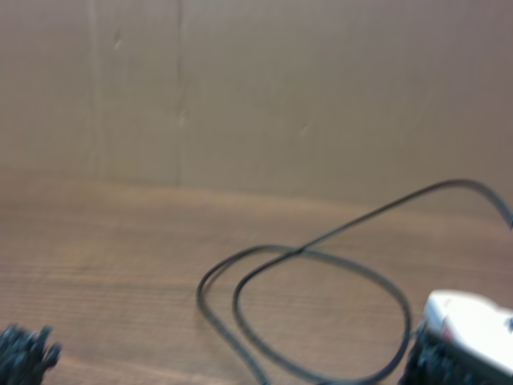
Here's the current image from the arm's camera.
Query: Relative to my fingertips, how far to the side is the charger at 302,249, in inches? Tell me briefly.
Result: Just about 3.5 inches to the right.
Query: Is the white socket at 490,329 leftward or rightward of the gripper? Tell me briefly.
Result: Looks like right.
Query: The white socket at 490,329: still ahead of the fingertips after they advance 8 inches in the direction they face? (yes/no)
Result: No.
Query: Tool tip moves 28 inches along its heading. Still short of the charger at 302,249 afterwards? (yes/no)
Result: No.
